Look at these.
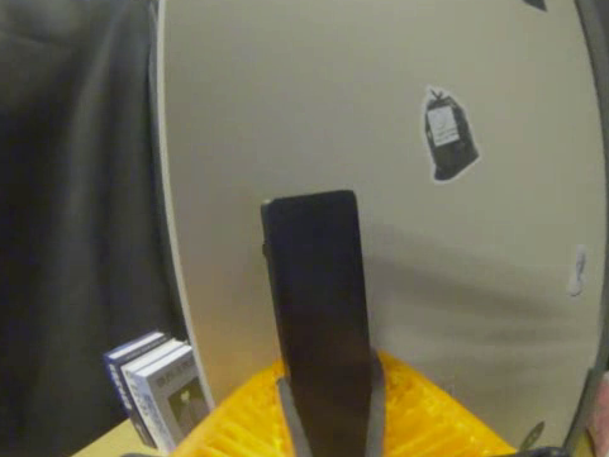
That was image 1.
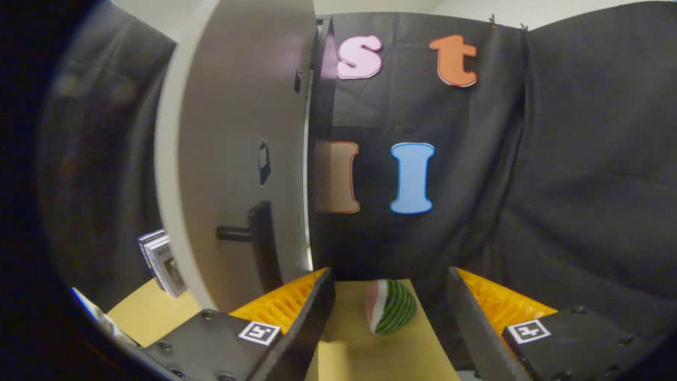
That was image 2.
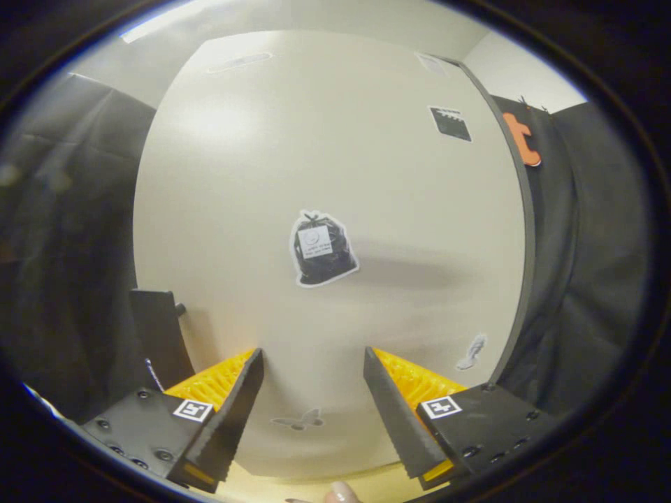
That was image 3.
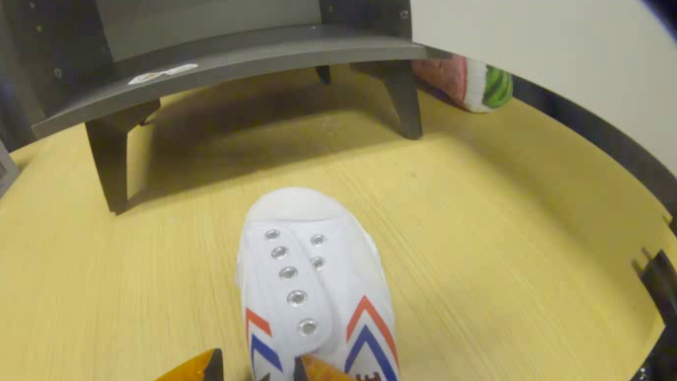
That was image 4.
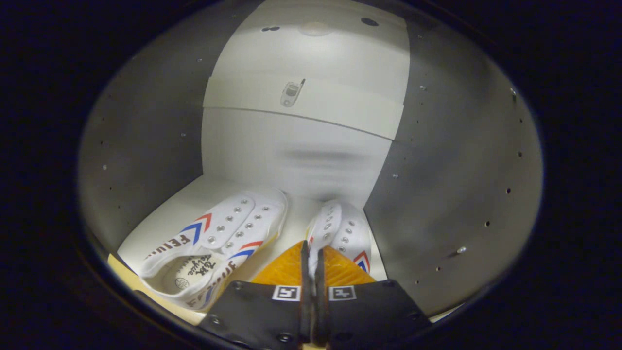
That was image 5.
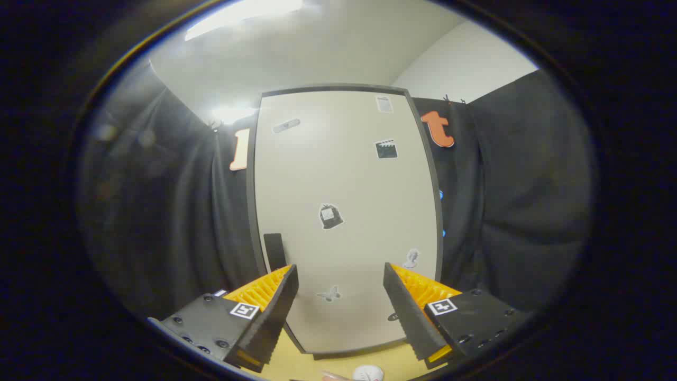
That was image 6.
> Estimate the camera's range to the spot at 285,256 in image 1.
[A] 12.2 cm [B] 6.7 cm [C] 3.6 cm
A
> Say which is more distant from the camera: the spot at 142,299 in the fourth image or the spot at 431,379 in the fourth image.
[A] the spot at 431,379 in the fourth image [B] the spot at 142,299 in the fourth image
B
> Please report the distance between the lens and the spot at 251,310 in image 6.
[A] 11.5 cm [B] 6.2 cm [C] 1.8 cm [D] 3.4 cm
B
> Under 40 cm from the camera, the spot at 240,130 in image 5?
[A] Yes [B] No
A
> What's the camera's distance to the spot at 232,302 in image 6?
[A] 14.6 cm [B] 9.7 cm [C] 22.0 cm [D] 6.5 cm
D
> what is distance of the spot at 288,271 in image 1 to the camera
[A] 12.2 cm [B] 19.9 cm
A
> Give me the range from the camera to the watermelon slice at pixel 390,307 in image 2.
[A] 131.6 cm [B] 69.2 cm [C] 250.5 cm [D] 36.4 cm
B
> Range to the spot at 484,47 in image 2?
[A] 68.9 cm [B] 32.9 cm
A
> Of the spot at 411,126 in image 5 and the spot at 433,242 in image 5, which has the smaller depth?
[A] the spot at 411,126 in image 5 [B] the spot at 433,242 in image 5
B
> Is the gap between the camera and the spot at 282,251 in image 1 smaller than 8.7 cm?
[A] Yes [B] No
B
